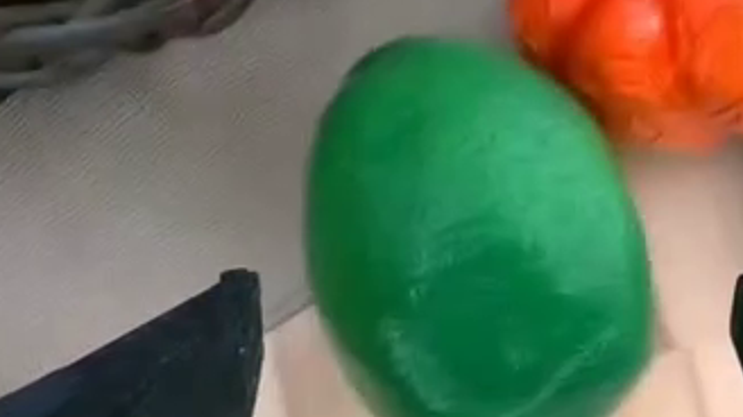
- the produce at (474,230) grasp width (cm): 6.7
